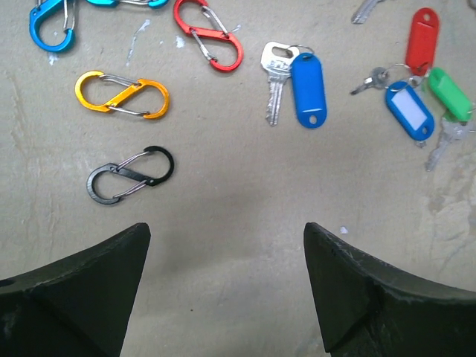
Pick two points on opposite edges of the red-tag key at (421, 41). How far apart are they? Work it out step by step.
Real size ~ 2.2 cm
Endpoints: (407, 39), (437, 44)
Apparent size = sqrt((437 - 407)**2 + (44 - 39)**2) = 30 px
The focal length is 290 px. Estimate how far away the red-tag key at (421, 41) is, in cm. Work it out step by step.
Distance from the camera = focal length * real size / apparent size = 290 * 2.2 / 30 = 21.3 cm
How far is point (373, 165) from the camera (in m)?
0.21
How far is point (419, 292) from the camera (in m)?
0.06
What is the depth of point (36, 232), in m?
0.16
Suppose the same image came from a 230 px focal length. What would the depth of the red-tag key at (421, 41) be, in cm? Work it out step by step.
Distance from the camera = focal length * real size / apparent size = 230 * 2.2 / 30 = 16.9 cm
